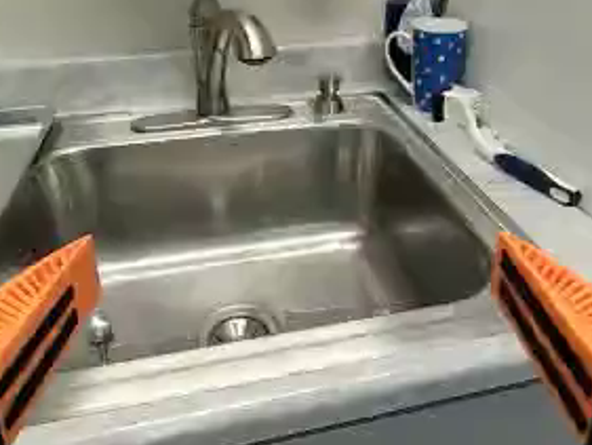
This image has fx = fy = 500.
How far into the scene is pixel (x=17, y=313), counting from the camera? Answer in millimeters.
140 millimeters

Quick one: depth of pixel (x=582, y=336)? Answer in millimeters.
133 millimeters

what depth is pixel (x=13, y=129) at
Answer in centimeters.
73.1 centimeters

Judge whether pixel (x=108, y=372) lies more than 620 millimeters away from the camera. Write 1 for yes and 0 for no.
0

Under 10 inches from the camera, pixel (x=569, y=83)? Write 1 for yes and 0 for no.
0

